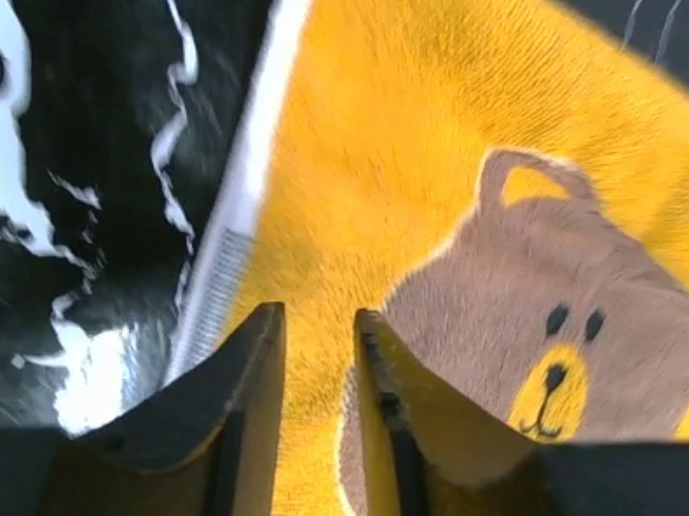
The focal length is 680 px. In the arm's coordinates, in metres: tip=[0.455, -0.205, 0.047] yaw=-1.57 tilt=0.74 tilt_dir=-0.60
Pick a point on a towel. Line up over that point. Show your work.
Towel: at (457, 162)
Where the gripper would land: (275, 292)
Error right in the image ~ 0.053 m
Error up in the image ~ 0.029 m
Image right, in the arm's axes = (cos(yaw), sin(yaw)) = (cos(-1.57), sin(-1.57)) = (0.001, -1.000)
Image up, in the arm's axes = (-sin(yaw), cos(yaw)) = (1.000, 0.001)
Move = error right * image right + error up * image up = 0.053 * (0.001, -1.000) + 0.029 * (1.000, 0.001) = (0.029, -0.053) m
New position = tip + move = (0.455, -0.205) + (0.029, -0.053) = (0.484, -0.258) m
Distance to move = sqrt(0.029**2 + (-0.053)**2) = 0.060 m
Lined up to begin with (within 0.02 m)? 0.060 >= 0.02, so no
